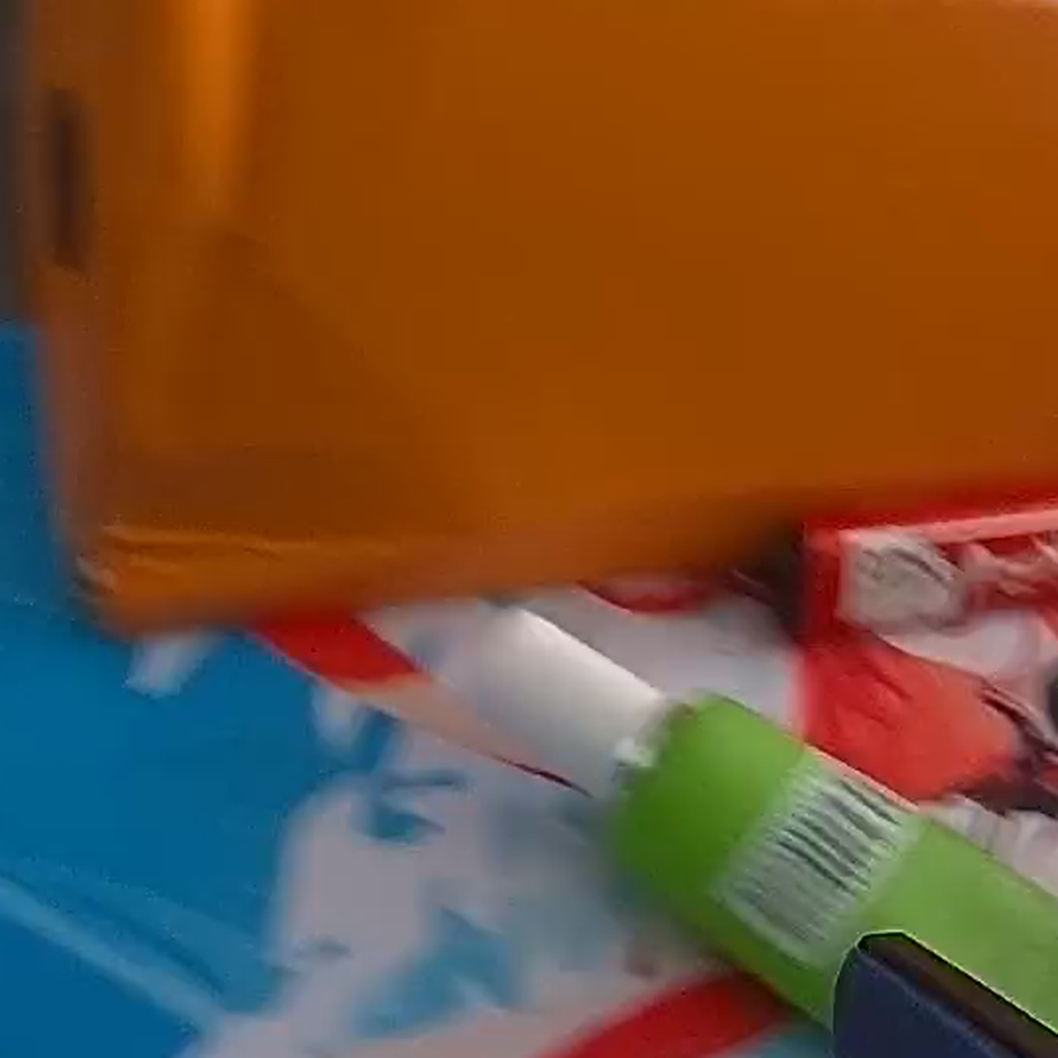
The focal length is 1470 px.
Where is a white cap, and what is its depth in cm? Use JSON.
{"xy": [552, 700], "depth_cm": 20.4}
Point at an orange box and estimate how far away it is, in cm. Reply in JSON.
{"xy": [562, 140], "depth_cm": 17.1}
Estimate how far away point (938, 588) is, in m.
0.228
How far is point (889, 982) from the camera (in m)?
0.123
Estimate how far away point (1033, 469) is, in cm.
23.4
